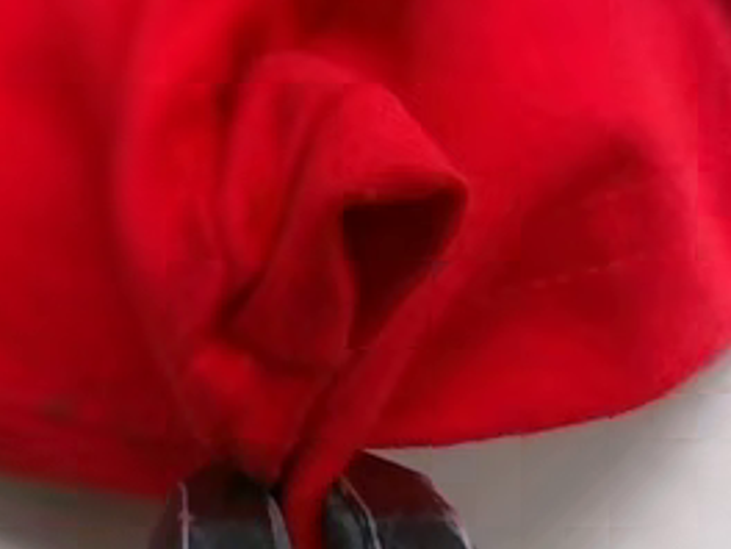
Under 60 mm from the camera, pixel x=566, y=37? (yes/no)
no
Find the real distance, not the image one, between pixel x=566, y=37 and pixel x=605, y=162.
15 mm
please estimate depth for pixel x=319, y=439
82 mm
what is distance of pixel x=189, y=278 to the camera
87 mm
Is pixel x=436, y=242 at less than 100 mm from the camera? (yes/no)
yes
